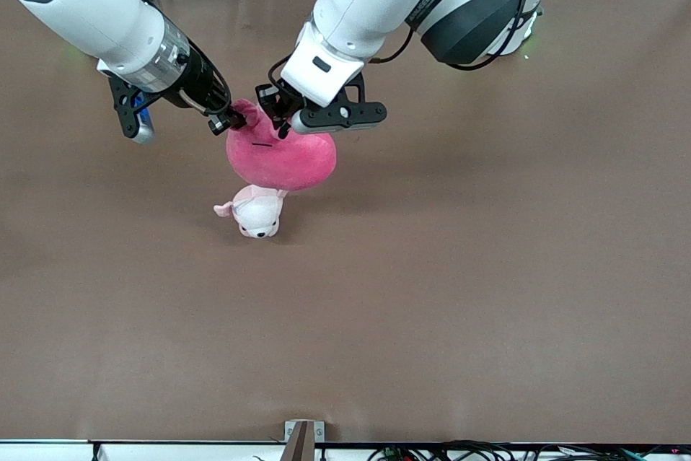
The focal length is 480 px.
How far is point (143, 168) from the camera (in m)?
1.180
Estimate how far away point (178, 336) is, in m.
1.037
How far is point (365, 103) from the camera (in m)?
0.571
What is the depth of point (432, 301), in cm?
104.9
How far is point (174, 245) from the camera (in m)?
1.111
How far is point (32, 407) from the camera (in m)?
0.987
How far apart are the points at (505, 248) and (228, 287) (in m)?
0.640
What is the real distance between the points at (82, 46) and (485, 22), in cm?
40.9
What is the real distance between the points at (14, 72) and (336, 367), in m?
1.138
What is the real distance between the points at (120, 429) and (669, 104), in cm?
151.9
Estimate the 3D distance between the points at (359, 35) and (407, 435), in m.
0.809
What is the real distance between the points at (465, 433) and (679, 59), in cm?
112.6
